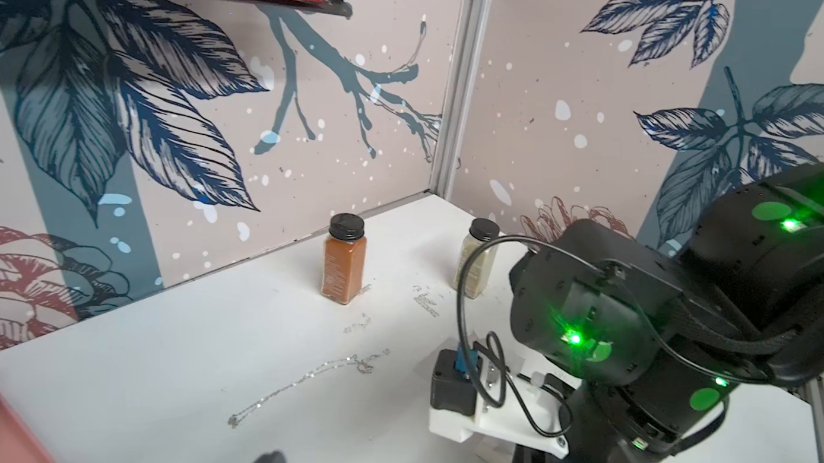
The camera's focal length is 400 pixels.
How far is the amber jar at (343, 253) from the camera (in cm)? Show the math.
Real span ≈ 11.3 cm
Opposite edges: (339, 303), (348, 214)
Span in pixels = √((348 − 339)² + (303 − 214)²) = 89 px
Distance = focal length × real span / span in pixels = 400 × 11.3 / 89 = 50.8 cm
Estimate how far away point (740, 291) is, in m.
0.203
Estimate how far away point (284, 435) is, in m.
0.373
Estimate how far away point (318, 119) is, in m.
0.621
